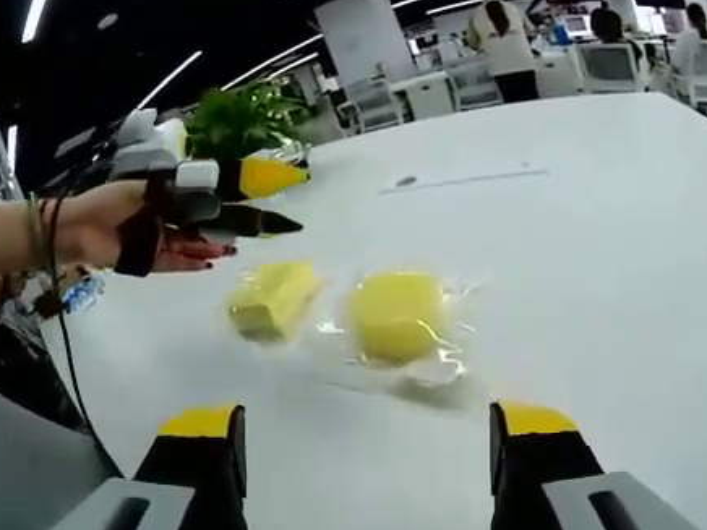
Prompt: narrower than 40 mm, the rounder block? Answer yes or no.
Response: no

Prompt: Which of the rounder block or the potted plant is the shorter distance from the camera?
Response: rounder block

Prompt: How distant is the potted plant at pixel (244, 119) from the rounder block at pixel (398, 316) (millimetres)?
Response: 694

